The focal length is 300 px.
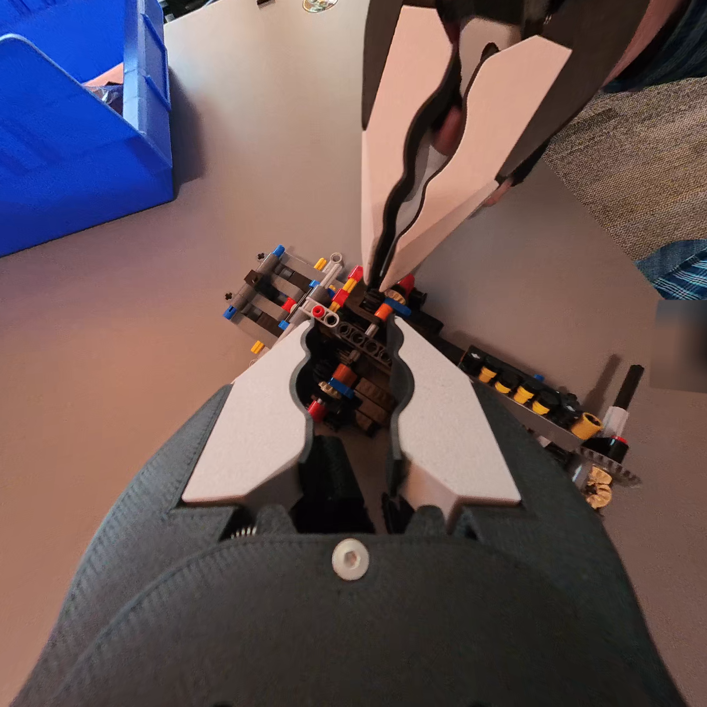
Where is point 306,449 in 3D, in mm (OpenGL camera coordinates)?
(-11, -23, -72)

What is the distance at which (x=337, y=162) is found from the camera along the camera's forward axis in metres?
0.219

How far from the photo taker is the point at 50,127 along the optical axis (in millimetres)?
164

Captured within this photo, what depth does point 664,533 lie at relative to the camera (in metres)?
0.126

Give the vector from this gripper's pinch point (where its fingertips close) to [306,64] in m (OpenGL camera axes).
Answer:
(-0.041, 0.236, -0.107)

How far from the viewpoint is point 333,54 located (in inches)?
10.12

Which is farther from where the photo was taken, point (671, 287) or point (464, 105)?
point (671, 287)

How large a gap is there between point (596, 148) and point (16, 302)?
1.579 m

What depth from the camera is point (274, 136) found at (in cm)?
23.7

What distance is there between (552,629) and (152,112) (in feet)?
0.983

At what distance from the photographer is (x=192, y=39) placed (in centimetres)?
29.6

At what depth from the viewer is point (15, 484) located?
177 mm

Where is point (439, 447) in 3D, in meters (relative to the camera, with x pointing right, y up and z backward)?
(0.021, -0.023, -0.073)

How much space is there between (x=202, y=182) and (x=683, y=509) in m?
0.346

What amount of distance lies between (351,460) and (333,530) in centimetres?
3.2

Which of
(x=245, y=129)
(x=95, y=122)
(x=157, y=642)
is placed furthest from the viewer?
(x=245, y=129)

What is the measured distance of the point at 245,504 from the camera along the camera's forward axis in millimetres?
62

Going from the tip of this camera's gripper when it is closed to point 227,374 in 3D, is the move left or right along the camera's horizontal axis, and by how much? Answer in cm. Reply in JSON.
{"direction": "left", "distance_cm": 7.6}

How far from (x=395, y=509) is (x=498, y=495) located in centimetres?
9.3

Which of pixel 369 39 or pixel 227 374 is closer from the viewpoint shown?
pixel 369 39

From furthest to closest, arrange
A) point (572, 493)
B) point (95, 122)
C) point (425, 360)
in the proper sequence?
1. point (95, 122)
2. point (425, 360)
3. point (572, 493)

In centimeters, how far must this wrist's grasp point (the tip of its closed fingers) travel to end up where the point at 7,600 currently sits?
23.5

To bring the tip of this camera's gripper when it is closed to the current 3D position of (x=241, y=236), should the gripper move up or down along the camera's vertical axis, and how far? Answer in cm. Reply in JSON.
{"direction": "up", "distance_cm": 6.8}

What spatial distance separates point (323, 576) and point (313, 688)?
0.039 ft

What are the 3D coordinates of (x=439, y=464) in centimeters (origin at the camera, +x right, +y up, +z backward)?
(2.0, -2.6, -6.9)

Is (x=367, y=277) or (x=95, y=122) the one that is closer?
(x=367, y=277)

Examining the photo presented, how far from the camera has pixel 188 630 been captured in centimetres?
4.2
